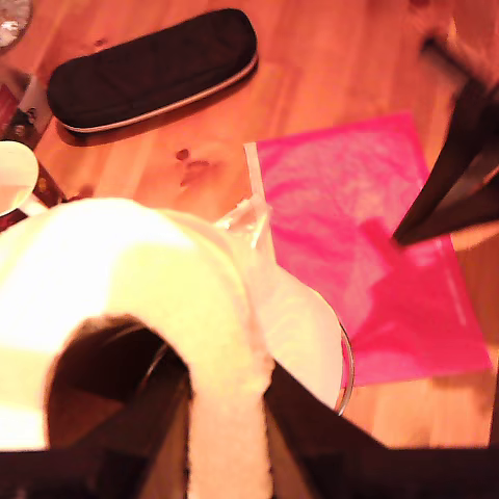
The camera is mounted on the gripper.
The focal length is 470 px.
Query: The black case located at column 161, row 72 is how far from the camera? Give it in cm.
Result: I'd estimate 50.6 centimetres.
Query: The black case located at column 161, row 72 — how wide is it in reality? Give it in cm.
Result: Just about 8.8 centimetres.
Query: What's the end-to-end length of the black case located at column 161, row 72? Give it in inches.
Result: It measures roughly 9.2 inches.
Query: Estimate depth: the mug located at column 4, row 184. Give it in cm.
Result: About 46.0 centimetres from the camera.
